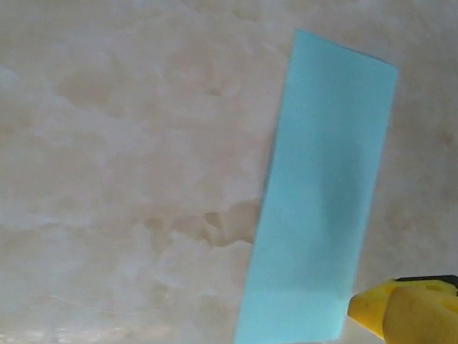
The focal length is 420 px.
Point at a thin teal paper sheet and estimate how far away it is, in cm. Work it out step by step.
Position in the image: (337, 100)
Edge pixels: (288, 342), (347, 49)
Span in the image = sqrt((347 - 288)^2 + (342 - 49)^2) = 299 px
Actual span ≈ 19.6 cm
Depth = focal length * actual span / span in the image = 420 * 19.6 / 299 = 27.5 cm
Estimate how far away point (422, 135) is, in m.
0.321
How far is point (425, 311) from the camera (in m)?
0.080
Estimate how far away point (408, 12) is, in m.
0.294
